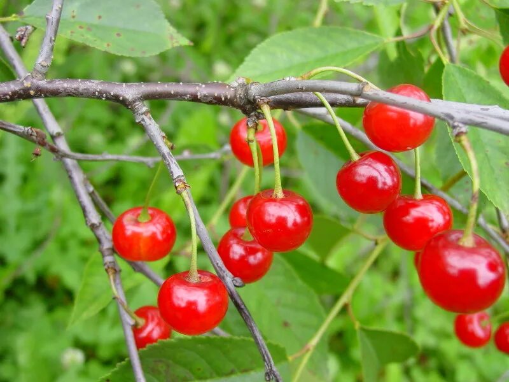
Less than 8 inches from the camera: is that where the cherry stem at x=474, y=190 is?
1: Yes 2: No
Answer: 1: Yes
Of the green leaf at x=306, y=52 and the spot at x=482, y=154, which sits deeper in the scene?
1: the green leaf at x=306, y=52 2: the spot at x=482, y=154
Answer: 1: the green leaf at x=306, y=52
Checking: how far is the green leaf at x=306, y=52 from the cherry stem at x=474, y=190?
1: 3 inches 2: 1 inch 3: 2 inches 4: 5 inches
Answer: 4: 5 inches
Could you check if the red cherry at x=461, y=273 is closer to the camera than 10 inches?
1: No 2: Yes
Answer: 2: Yes
What's the distance to the spot at x=506, y=183 from the camera position?
1: 1 inch 2: 4 inches 3: 2 inches 4: 8 inches
Answer: 4: 8 inches
Find out if the spot at x=242, y=269 is farther than 4.2 inches from the camera
1: No 2: Yes
Answer: 2: Yes
